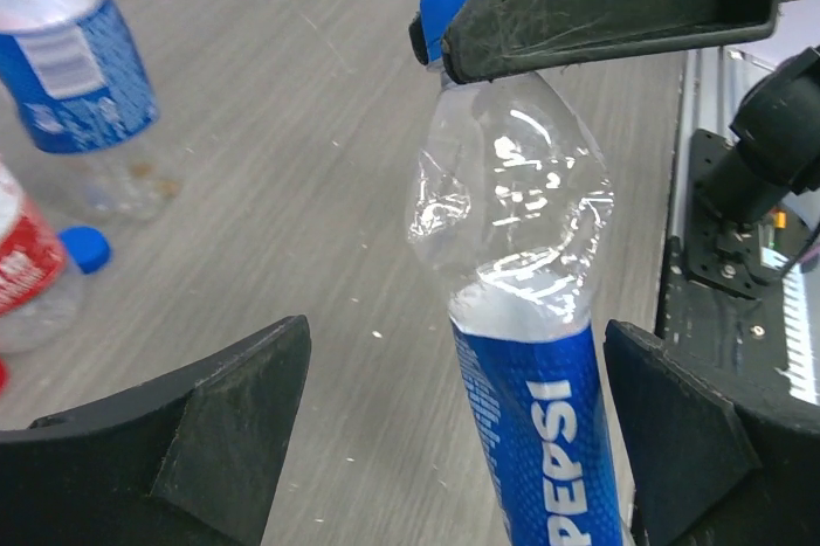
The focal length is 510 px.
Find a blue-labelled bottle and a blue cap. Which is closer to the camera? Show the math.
Blue-labelled bottle: at (510, 201), depth: about 12.2 cm
Blue cap: at (87, 244), depth: about 30.9 cm
Comparison: 12.2 < 30.9
Closer to the camera: blue-labelled bottle
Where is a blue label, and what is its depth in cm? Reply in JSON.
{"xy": [69, 67], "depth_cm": 24.1}
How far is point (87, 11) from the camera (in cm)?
23.6
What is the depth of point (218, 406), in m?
0.094
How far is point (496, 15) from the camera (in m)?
0.116
